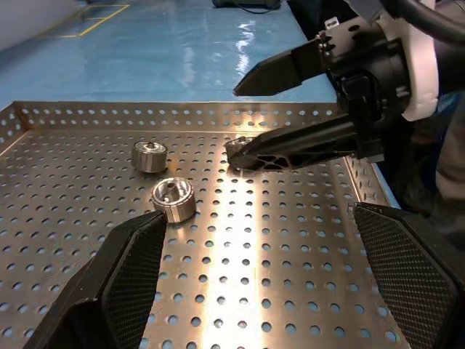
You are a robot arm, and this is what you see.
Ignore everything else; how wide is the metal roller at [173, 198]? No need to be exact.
I'd put it at 0.03 m.

